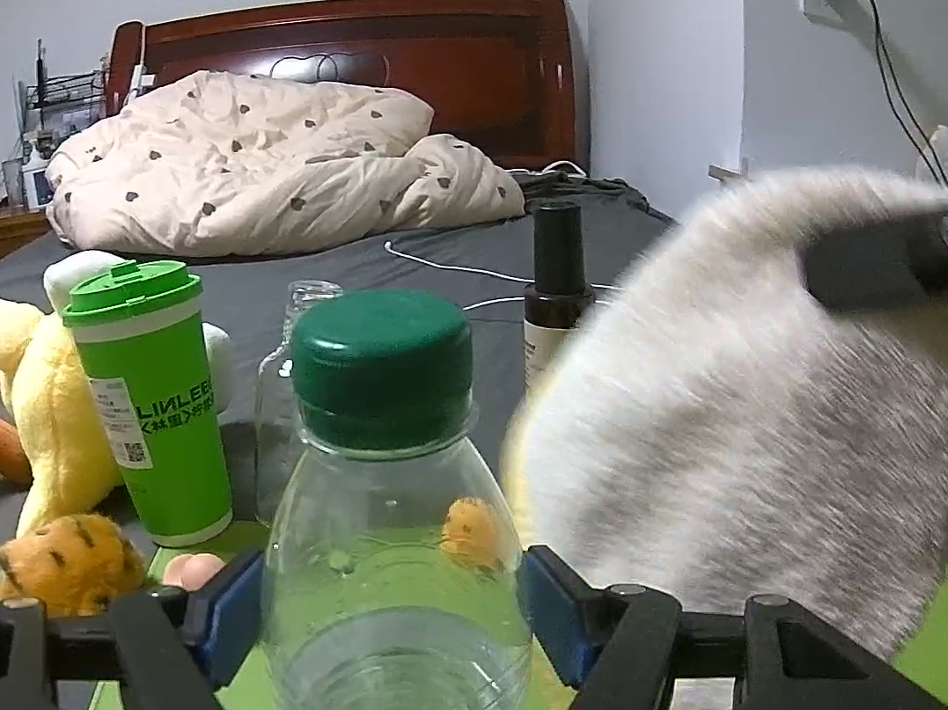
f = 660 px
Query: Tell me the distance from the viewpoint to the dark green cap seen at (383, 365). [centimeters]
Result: ~10.3 centimeters
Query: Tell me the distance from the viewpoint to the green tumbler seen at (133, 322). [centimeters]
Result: ~34.4 centimeters
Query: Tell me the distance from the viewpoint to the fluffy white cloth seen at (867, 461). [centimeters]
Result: ~13.0 centimeters
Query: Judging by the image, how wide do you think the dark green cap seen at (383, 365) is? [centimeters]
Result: ~3.1 centimeters
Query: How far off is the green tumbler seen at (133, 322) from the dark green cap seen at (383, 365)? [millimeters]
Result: ~284 millimeters
